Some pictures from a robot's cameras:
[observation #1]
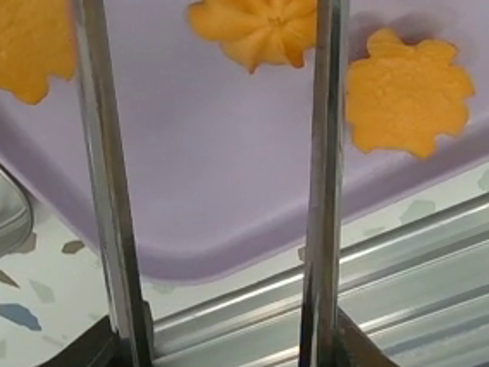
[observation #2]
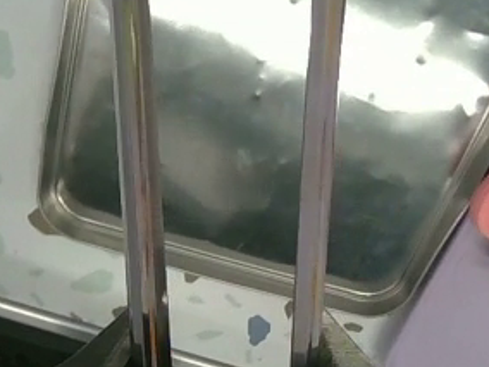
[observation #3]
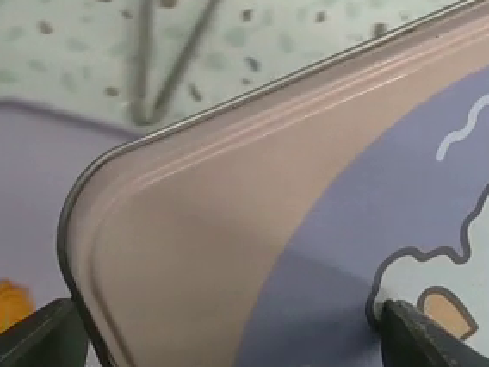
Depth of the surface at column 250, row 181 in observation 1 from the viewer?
Looks like 23.9 cm.

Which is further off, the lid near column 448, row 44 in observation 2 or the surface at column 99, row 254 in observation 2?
That's the surface at column 99, row 254 in observation 2.

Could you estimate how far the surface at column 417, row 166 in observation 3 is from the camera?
Its depth is about 13.9 cm.

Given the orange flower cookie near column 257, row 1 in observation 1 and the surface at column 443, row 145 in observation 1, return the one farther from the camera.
The surface at column 443, row 145 in observation 1 is farther.

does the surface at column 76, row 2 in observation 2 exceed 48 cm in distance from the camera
nope

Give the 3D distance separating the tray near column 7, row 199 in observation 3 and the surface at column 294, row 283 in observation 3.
Around 37.7 cm, point to point.

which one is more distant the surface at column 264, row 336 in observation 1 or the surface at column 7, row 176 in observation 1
I think the surface at column 264, row 336 in observation 1.

